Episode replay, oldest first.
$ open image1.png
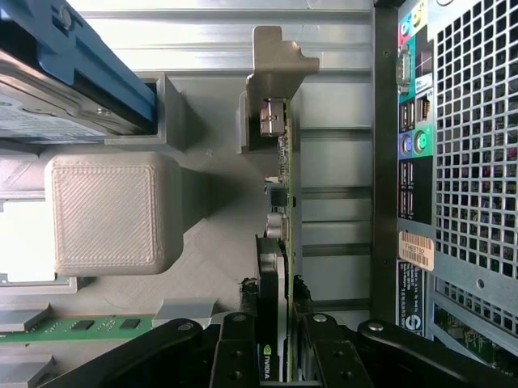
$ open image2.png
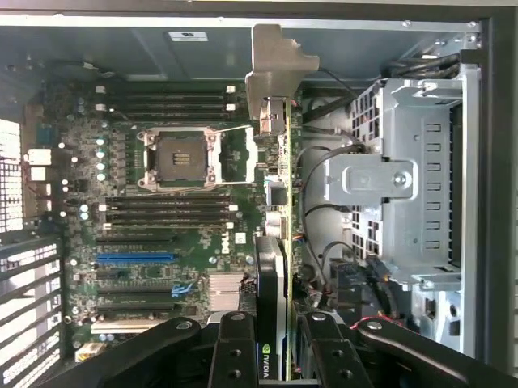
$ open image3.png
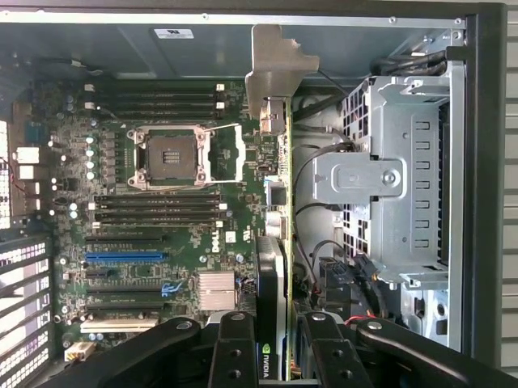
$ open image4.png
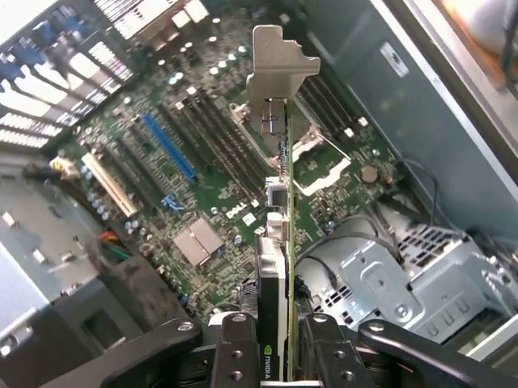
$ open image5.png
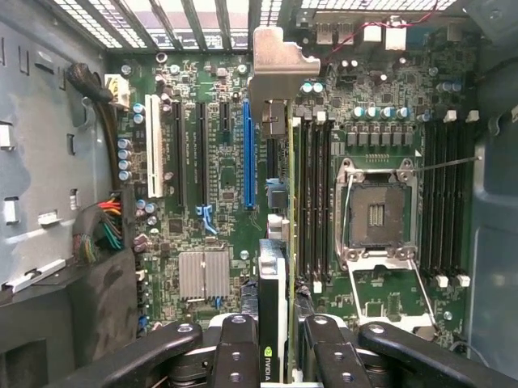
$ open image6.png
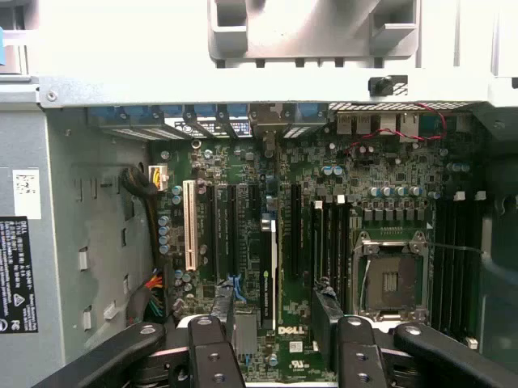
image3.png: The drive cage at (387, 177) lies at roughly 30.3 centimeters from the camera.
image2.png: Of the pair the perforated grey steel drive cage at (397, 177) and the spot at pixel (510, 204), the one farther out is the perforated grey steel drive cage at (397, 177).
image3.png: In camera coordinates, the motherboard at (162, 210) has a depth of 37.3 centimeters.
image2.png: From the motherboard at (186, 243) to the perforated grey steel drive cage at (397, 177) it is 24.2 centimeters.
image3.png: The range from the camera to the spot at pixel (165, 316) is 38.0 centimeters.
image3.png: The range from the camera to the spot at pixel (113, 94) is 36.8 centimeters.
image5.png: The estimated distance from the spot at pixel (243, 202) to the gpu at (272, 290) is 16.6 centimeters.
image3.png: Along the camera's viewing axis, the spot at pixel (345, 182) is 30.2 centimeters out.
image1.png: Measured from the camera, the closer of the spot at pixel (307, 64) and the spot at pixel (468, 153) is the spot at pixel (307, 64).
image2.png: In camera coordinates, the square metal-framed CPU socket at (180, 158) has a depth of 37.5 centimeters.
